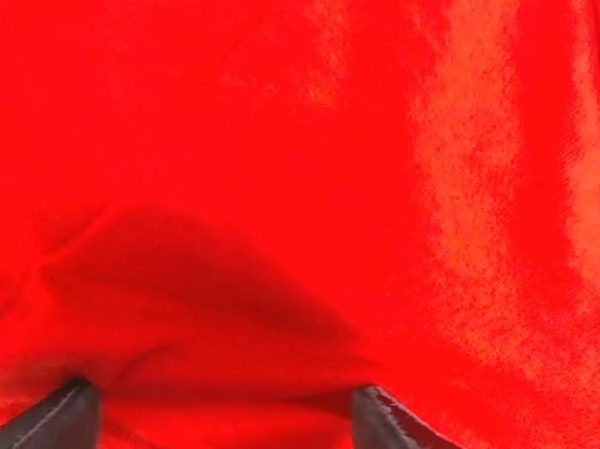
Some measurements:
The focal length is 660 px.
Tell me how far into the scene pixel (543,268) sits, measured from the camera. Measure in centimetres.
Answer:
Close to 14.6 cm.
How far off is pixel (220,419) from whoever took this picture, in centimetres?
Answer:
I'd say 14.6 cm.
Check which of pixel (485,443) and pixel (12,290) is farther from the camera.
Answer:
Pixel (485,443) is the farther one.
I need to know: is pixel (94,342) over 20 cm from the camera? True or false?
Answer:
false
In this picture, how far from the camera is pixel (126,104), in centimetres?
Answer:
Somewhere near 12.3 cm.
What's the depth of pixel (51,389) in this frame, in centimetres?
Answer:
The camera is 13.5 cm from pixel (51,389).
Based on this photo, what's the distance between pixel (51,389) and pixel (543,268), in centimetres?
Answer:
About 11.0 cm, straight-line.
